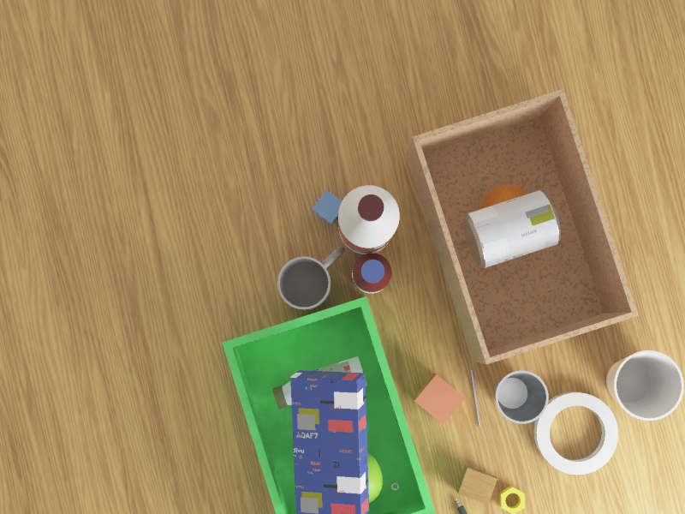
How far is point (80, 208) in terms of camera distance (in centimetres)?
176.6

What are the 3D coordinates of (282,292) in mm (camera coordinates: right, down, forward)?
(-81, 47, 1699)

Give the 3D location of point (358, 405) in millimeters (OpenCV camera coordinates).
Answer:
(20, 188, 1611)

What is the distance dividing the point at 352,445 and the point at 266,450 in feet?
0.476

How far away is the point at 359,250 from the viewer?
1694 mm

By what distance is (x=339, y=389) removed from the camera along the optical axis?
161.4cm

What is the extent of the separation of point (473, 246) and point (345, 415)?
27.4cm

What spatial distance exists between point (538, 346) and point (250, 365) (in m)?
0.408

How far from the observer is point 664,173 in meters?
1.769

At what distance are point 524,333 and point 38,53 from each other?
0.780 m

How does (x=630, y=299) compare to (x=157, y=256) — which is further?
(x=157, y=256)

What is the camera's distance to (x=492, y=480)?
5.620ft

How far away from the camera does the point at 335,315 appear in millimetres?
1756

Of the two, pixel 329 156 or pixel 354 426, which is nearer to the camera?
pixel 354 426

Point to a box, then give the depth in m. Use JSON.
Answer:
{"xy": [330, 442], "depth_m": 1.629}

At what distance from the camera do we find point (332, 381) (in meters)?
1.615

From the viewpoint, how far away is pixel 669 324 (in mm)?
1758
